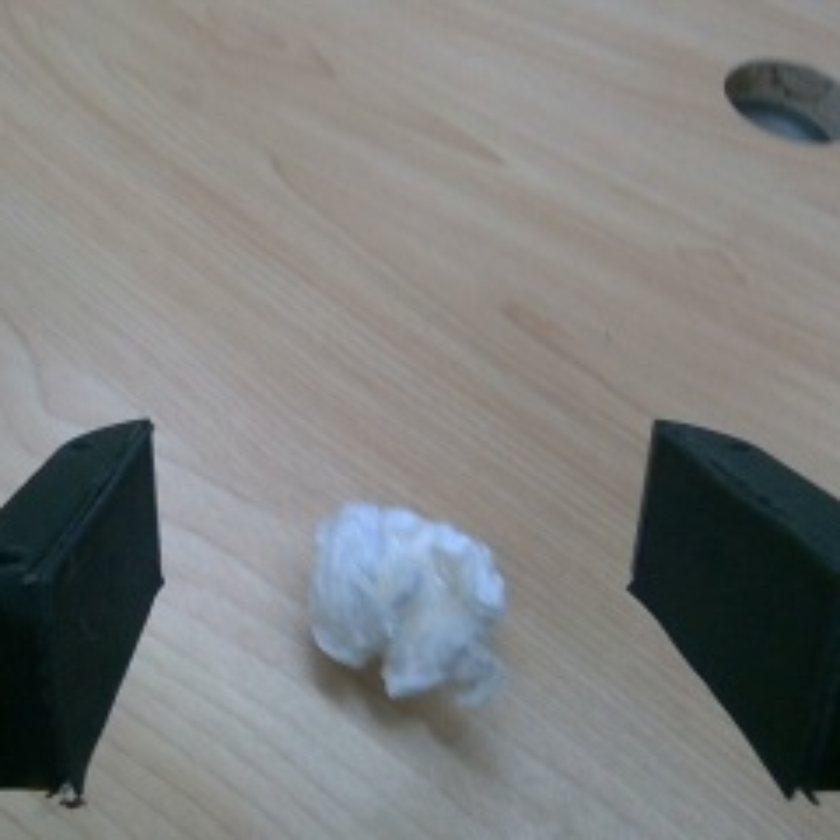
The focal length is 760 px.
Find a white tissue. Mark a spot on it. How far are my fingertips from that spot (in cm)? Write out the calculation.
Where the fingertips would meet: at (394, 463), depth ≈ 11.2 cm
White tissue: at (404, 586), depth ≈ 14.5 cm
Forward = object depth - fingertip depth = 14.5 - 11.2 = 3.3 cm
Right of the fingertips ≈ 0.4 cm
Down from the fingertips ≈ 2.5 cm
Distance = √(forward² + right² + down²) = √(3.3² + 0.4² + 2.5²) = 4.2 cm
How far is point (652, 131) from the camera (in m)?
0.262
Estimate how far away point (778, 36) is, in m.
0.296
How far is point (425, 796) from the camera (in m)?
0.151
